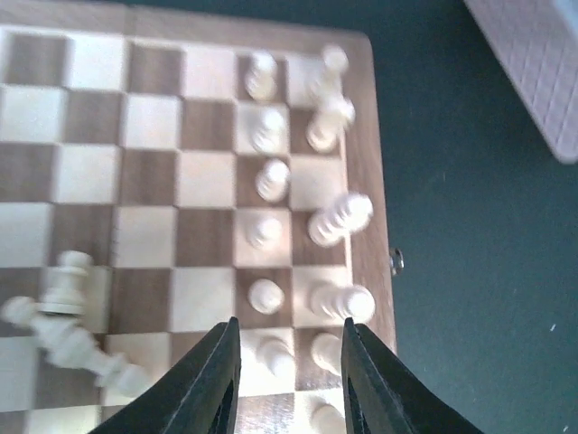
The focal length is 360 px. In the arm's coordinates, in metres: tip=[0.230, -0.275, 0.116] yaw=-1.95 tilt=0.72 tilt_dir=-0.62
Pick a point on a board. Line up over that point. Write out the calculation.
Board: at (131, 163)
Going straight down, the gripper lands at: (258, 326)
Error right in the image ≈ -0.068 m
Error up in the image ≈ 0.078 m
Image right, in the arm's axes = (cos(yaw), sin(yaw)) = (cos(-1.95), sin(-1.95)) = (-0.370, -0.929)
Image up, in the arm's axes = (-sin(yaw), cos(yaw)) = (0.929, -0.370)
Move = error right × image right + error up × image up = -0.068 × (-0.370, -0.929) + 0.078 × (0.929, -0.370) = (0.098, 0.034) m
Goal = tip + move = (0.230, -0.275) + (0.098, 0.034) = (0.328, -0.241) m
Distance to move = √(0.098² + 0.034²) = 0.104 m
Lined up already (within 0.02 m)? 0.104 ≥ 0.02, so no
